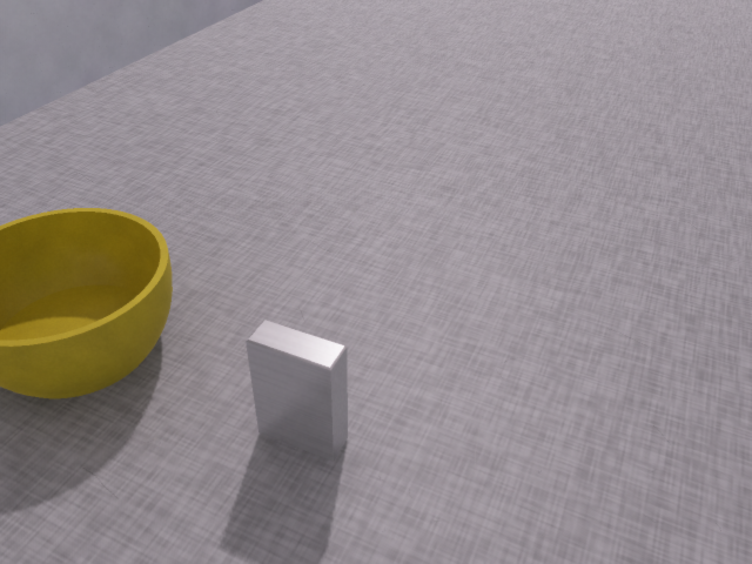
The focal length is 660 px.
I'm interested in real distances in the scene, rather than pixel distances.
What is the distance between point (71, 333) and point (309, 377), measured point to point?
4.0 inches
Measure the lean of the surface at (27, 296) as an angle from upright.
30°
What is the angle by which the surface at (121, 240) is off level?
83°
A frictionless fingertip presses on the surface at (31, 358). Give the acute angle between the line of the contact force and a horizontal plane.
3°
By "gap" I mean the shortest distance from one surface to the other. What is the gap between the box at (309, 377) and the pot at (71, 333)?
2.4 inches
